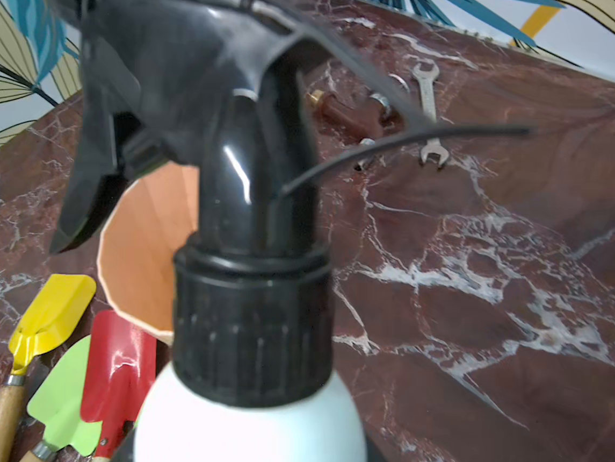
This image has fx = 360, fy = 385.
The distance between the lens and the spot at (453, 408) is 28 cm.
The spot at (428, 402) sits 29 cm from the camera.
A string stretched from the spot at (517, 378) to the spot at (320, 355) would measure 28 cm.
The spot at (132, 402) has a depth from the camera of 29 cm.
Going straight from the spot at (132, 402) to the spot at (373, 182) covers 30 cm.
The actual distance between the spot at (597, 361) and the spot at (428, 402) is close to 12 cm.
